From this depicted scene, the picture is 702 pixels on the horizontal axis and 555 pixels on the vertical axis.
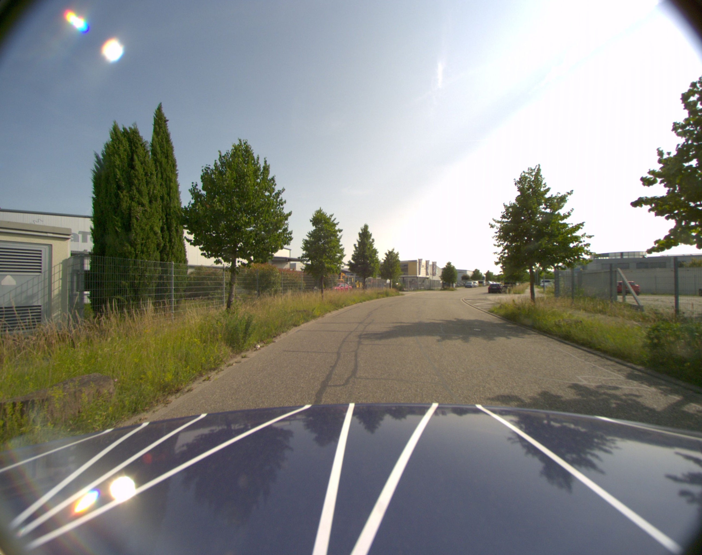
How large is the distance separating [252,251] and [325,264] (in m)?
6.74

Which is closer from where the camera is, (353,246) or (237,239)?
(237,239)

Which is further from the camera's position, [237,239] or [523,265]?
[523,265]

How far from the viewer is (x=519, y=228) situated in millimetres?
8942

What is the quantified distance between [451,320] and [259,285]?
404 inches

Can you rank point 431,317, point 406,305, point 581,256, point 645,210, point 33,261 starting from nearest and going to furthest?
point 645,210 → point 33,261 → point 581,256 → point 431,317 → point 406,305

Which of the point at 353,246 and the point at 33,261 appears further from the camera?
the point at 353,246

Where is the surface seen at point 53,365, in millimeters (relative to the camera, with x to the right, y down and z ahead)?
(-3838, 1093, 3169)

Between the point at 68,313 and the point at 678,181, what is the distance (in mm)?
12768

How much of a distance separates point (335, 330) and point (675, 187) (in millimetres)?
8049

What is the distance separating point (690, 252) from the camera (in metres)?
4.28

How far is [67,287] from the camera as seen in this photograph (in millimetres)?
6331

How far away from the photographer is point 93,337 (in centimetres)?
359

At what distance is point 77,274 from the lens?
18.5 feet

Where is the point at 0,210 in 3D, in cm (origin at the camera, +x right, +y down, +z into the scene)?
(-3038, -602, 2126)

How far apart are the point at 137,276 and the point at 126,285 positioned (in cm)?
36

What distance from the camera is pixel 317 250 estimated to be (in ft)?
44.6

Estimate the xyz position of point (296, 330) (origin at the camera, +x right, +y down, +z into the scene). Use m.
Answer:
(-1.89, 1.69, 8.36)

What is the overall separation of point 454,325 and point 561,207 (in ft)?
19.0

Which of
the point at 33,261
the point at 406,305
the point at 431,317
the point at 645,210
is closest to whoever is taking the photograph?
the point at 645,210

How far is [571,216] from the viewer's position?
26.1ft

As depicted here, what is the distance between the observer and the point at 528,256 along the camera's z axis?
891 cm

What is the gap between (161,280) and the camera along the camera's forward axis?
8.61m
